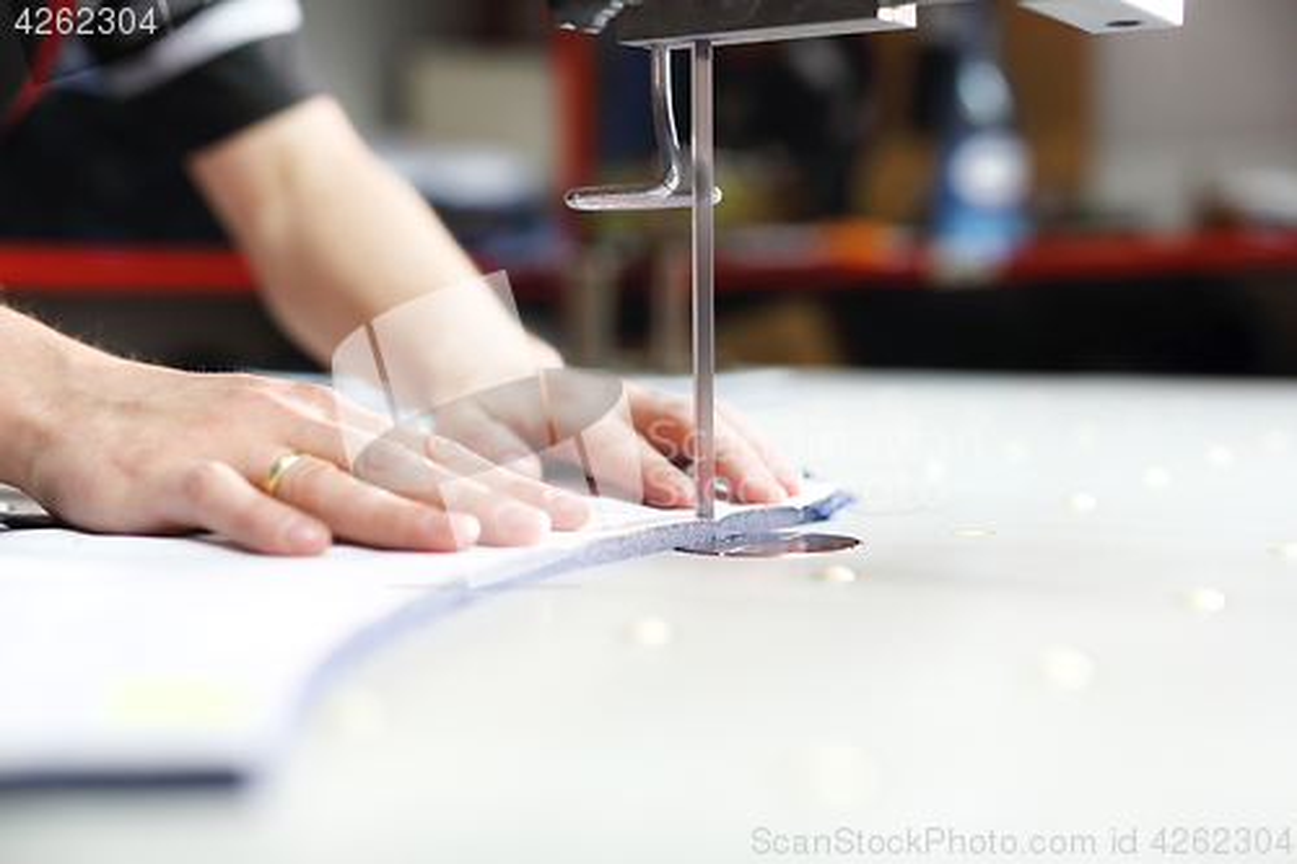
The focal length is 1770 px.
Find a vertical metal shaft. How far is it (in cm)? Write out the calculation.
Location: (704, 281)
Edges: (704, 42), (704, 515)
Apparent size = 515 − 42 = 473 px
Actual size ≈ 17.0 cm
Distance = focal length × actual size / apparent size = 1770 × 17.0 / 473 = 63.6 cm
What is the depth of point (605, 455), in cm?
68.2
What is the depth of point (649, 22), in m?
0.621
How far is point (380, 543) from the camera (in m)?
0.560
